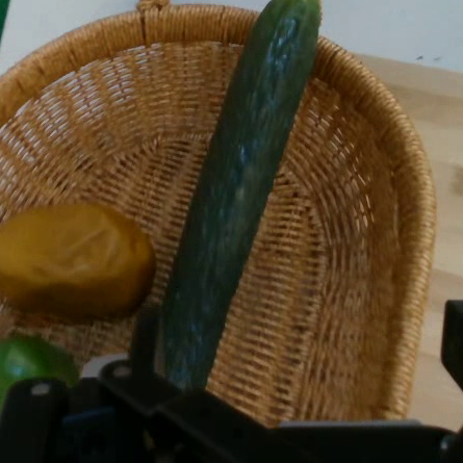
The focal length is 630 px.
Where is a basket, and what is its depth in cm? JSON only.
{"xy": [58, 98], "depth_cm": 39.4}
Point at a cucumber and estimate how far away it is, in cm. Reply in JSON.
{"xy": [239, 183], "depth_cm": 31.6}
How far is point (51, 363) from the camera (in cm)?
28.4
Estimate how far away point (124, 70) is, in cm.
39.9
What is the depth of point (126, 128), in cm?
41.6
